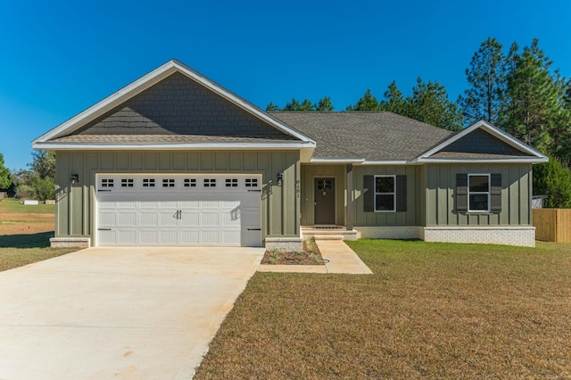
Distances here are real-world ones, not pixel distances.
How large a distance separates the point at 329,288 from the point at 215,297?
190 centimetres

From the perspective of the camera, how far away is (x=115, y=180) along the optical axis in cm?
1009

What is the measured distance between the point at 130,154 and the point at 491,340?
9.62m

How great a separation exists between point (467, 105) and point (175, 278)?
30.3 meters

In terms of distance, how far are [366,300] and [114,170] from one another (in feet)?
27.0

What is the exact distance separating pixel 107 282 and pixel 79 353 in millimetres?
2966

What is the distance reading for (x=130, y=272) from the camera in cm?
693

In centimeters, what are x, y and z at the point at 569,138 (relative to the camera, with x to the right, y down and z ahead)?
(2109, -381, 2523)

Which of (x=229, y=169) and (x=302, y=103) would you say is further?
(x=302, y=103)

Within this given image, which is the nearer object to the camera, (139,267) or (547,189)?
(139,267)

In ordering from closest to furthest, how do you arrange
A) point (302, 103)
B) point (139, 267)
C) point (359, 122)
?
1. point (139, 267)
2. point (359, 122)
3. point (302, 103)

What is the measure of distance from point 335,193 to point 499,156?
5.95 metres

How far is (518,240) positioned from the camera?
12156 millimetres

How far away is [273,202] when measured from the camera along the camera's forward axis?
9.95 meters

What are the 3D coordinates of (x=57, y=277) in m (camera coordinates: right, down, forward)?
(-4.29, 1.66, 6.40)

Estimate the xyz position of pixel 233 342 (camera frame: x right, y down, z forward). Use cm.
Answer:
(-56, 162, 363)

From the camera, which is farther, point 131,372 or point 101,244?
point 101,244

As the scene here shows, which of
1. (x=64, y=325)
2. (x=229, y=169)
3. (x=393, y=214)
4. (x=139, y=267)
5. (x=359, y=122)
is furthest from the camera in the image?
(x=359, y=122)

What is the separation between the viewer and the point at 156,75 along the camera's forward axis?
32.7 feet

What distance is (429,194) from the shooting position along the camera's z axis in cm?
1223

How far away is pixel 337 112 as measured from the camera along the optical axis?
58.7 ft

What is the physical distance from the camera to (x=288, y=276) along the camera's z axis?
6.64m

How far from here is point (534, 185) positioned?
18.0 metres
